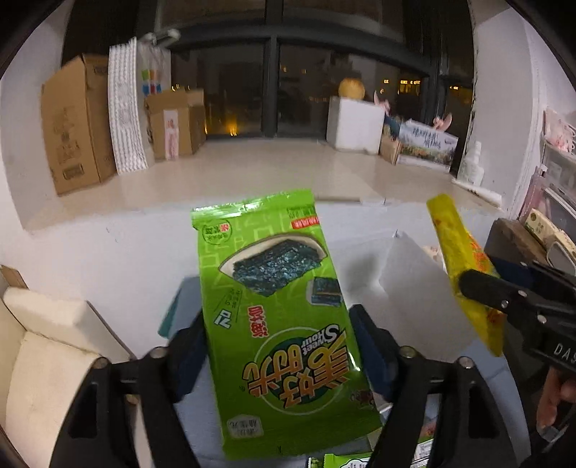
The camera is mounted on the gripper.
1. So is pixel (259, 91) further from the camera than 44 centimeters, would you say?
yes
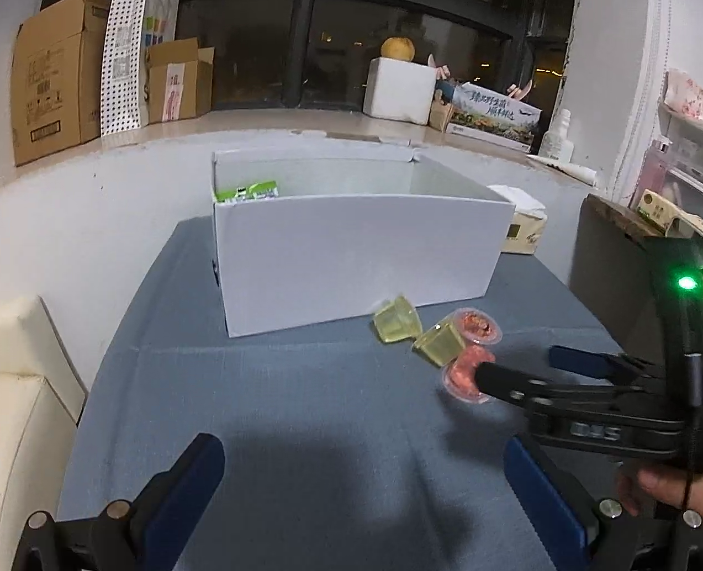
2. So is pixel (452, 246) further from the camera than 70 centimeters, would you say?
no
